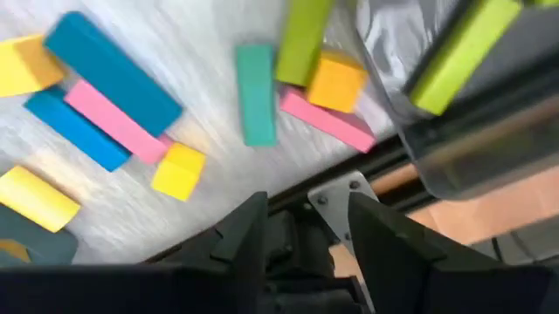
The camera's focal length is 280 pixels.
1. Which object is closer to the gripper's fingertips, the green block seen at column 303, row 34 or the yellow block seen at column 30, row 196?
The green block.
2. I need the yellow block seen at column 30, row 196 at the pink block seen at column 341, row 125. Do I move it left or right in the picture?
Right.
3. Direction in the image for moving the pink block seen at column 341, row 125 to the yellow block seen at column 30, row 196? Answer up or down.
Down.
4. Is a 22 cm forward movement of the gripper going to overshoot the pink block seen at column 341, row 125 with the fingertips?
Yes.
